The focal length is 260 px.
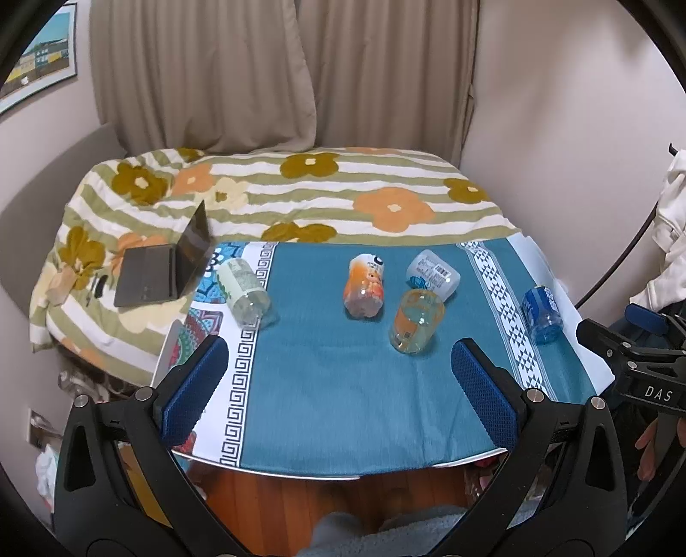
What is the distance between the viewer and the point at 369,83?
1.194 meters

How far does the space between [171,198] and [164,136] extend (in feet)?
1.897

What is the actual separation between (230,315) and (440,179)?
1.085 metres

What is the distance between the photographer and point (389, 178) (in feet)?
3.561

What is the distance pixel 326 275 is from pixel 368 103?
4.065 ft

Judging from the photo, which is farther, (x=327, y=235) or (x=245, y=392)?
(x=327, y=235)

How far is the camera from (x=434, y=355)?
354mm

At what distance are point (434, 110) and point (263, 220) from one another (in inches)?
47.33

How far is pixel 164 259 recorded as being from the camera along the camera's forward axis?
74.0 centimetres

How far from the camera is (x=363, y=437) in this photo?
0.271 metres

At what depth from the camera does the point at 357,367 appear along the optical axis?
34.2 centimetres

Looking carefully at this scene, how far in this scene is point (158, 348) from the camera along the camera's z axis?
1.797ft

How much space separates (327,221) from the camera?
880 mm

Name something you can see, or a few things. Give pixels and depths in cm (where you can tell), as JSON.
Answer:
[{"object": "orange-and-clear cup", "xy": [416, 321]}, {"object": "orange printed cup", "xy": [365, 287], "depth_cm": 36.8}, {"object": "blue cloth", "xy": [343, 407], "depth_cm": 30.1}, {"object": "floral blanket", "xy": [300, 193], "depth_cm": 98.9}, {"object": "pale green cup", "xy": [245, 291], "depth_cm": 34.9}, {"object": "open laptop", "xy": [167, 270], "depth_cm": 70.5}]

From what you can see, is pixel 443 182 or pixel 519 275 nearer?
pixel 519 275

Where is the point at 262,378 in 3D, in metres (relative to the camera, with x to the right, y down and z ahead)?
(-0.106, 0.155, 0.323)

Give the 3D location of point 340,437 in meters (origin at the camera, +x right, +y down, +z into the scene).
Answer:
(0.000, 0.210, 0.271)

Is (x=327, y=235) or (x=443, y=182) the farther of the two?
(x=443, y=182)
